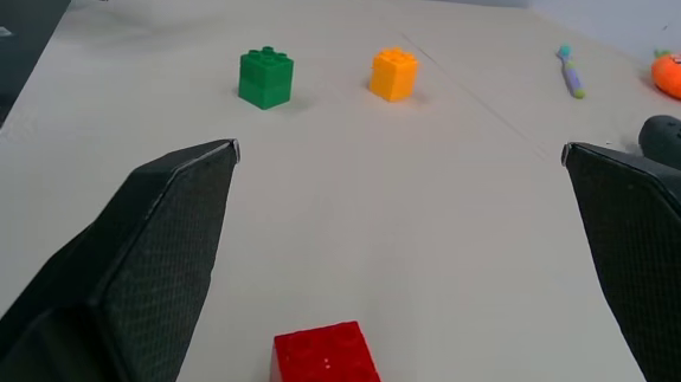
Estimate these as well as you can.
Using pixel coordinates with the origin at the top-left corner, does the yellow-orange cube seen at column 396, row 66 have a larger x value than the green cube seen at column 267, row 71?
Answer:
Yes
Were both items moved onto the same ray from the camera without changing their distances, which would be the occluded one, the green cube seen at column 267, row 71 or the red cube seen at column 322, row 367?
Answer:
The green cube
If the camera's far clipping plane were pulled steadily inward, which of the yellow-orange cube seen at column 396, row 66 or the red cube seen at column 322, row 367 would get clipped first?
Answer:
The yellow-orange cube
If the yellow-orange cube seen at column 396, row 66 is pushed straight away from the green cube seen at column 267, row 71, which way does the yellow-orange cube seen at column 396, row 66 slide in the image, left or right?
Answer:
Right
